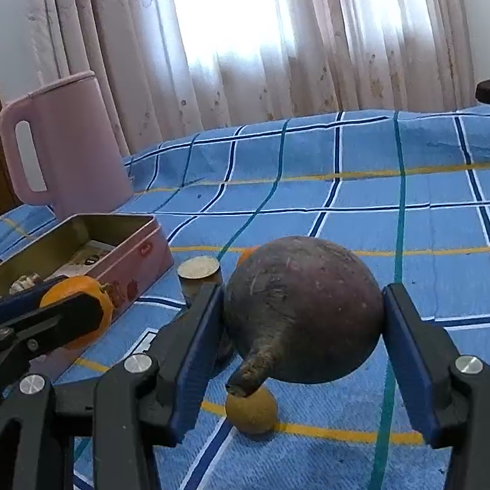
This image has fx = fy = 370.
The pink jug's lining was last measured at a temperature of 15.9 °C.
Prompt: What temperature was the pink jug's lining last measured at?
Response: 15.9 °C

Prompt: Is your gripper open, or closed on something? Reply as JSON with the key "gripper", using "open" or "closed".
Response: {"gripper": "closed"}

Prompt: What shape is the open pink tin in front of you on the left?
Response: It is a rectangular box.

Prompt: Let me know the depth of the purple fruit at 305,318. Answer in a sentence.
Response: It's about 3.7 inches away.

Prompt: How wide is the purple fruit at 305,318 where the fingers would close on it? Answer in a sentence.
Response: It's about 1.8 inches across.

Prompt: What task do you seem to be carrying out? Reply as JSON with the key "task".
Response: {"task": "picking up or moving a dark purple, beetroot-like object"}

